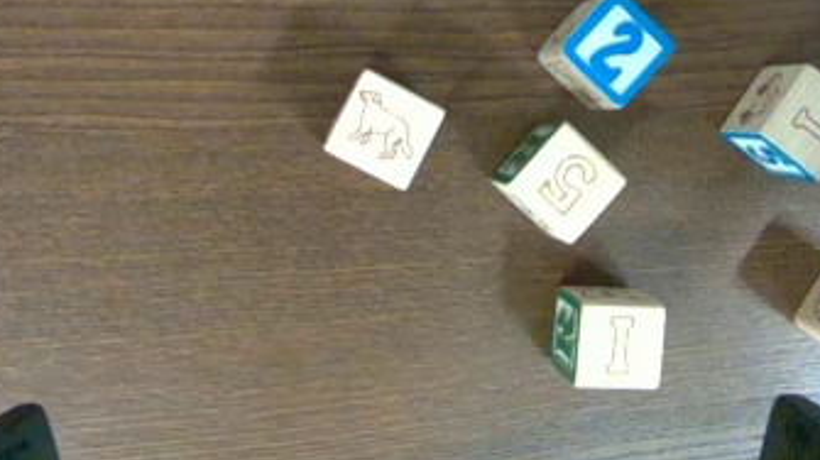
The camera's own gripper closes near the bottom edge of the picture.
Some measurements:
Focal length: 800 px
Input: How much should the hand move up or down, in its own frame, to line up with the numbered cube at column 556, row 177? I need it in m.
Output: down by 0.050 m
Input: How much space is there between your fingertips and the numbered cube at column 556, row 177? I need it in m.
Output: 0.182 m
